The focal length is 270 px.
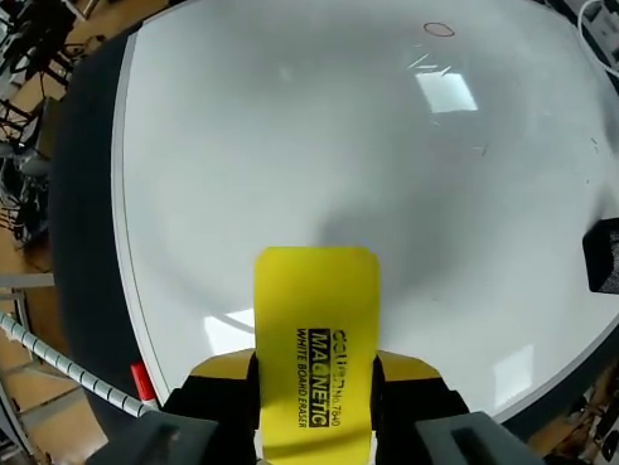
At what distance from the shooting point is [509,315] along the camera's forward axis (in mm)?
179

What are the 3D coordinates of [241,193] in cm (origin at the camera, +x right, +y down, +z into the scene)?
(-5.2, -3.0, 19.8)

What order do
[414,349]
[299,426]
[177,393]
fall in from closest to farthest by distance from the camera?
[177,393] < [299,426] < [414,349]

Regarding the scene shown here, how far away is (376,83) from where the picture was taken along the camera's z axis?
0.202 meters

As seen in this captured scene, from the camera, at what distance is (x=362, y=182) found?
0.639ft

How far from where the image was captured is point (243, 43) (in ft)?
0.699

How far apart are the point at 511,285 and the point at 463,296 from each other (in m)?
0.054

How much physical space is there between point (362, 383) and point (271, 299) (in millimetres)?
47

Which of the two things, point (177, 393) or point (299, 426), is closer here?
point (177, 393)

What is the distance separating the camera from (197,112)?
20.7 cm

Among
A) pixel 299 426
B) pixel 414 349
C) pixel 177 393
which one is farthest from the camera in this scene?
pixel 414 349

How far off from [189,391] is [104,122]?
1.004ft

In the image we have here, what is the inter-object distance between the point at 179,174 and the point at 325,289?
17.2 cm

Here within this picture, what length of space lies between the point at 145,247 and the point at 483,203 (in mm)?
291

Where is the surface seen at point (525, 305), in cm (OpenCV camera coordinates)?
(19.9, 6.6, 17.8)

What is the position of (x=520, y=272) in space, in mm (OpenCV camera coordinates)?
(189, 35, 182)

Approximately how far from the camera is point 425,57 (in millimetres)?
203

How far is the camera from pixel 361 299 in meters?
0.096

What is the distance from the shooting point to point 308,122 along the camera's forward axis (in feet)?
0.660

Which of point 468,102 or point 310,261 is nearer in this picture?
point 310,261

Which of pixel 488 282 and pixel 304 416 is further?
pixel 488 282

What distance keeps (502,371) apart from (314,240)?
0.707ft

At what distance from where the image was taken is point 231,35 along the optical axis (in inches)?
8.47
